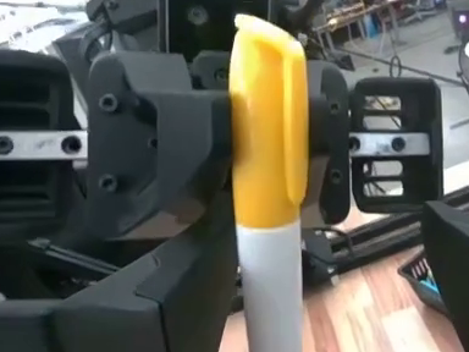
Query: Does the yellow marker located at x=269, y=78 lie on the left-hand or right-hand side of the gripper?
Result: left
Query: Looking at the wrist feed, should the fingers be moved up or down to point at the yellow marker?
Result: up
